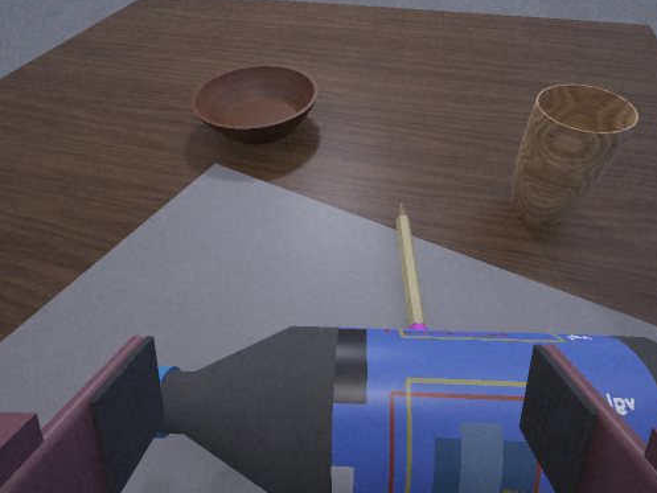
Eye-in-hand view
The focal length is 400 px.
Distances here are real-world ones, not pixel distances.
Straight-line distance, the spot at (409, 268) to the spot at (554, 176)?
about 0.110 metres
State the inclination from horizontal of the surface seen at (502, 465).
about 46°
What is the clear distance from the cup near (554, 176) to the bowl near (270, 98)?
about 0.176 metres
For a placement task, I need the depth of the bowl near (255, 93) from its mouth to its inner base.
about 0.027 metres
